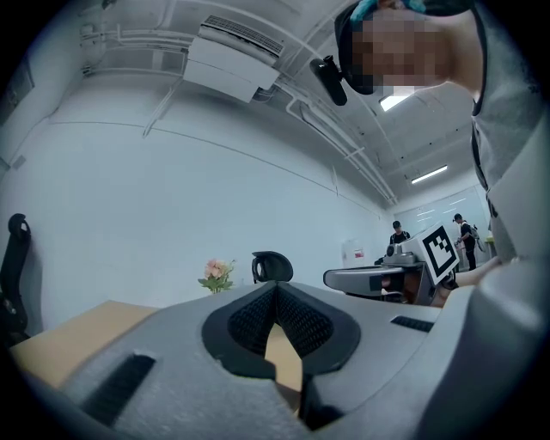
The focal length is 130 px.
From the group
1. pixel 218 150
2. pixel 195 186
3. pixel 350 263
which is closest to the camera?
pixel 195 186

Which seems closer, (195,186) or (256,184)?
(195,186)

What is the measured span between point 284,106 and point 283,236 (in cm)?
210.4

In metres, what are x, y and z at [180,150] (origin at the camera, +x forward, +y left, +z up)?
(0.904, 0.819, 0.582)

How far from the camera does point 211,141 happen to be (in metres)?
1.092

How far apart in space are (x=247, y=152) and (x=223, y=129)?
388 millimetres

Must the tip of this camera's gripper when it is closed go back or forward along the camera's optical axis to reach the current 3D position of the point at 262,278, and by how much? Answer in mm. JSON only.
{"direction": "forward", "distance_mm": 542}

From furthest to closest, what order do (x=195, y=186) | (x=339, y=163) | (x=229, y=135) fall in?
(x=339, y=163), (x=229, y=135), (x=195, y=186)

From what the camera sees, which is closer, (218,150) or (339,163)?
(218,150)

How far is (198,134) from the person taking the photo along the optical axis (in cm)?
102.6

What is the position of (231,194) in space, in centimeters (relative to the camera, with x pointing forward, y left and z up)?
(107.1, 37.7, 20.0)

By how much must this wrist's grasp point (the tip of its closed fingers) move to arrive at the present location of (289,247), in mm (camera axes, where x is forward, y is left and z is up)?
(1138, -125, -233)

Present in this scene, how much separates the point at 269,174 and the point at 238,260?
939 millimetres

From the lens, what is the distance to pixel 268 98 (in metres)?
1.353

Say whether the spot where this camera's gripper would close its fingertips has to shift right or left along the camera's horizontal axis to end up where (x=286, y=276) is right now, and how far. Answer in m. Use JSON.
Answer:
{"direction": "right", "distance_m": 0.044}

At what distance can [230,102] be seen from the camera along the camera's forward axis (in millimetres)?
1383

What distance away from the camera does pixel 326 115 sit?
1.379 m

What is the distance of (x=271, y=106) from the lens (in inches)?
69.36

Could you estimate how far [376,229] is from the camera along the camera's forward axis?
2929 millimetres

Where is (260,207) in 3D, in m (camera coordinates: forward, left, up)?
(1.196, 0.138, 0.097)

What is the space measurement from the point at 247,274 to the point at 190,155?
44.14 inches

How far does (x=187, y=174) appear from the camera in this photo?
0.902 m

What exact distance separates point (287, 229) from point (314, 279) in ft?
2.078

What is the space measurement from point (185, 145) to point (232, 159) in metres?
0.458

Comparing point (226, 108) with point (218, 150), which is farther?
point (226, 108)

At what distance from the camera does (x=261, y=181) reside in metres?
1.286

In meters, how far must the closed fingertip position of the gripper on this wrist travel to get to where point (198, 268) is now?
0.915
